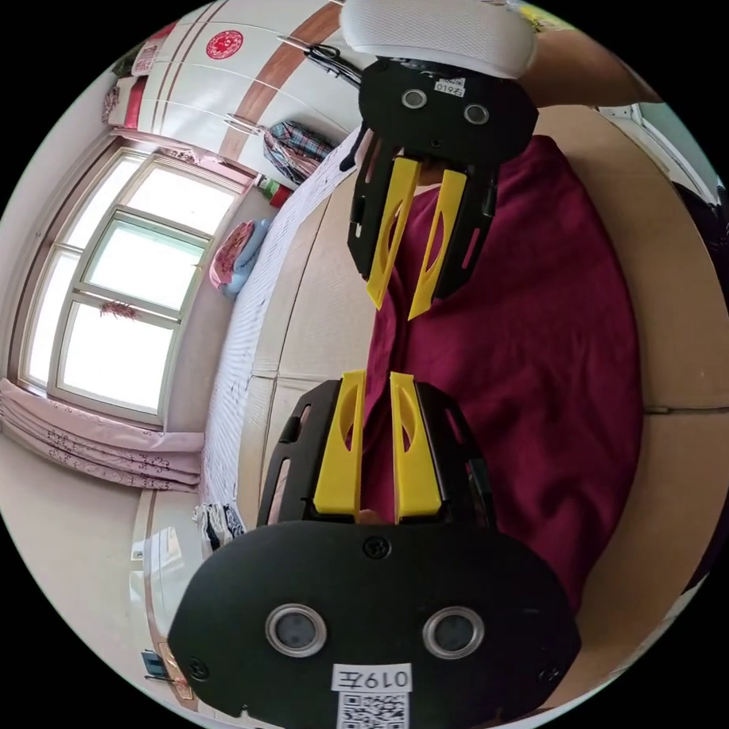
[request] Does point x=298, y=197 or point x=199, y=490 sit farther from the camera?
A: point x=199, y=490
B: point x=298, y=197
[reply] A
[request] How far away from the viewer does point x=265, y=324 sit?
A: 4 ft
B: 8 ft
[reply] A
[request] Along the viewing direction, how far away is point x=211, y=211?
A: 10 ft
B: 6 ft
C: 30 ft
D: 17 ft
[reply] A
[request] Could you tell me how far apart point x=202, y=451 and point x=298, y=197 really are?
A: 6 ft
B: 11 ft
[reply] B
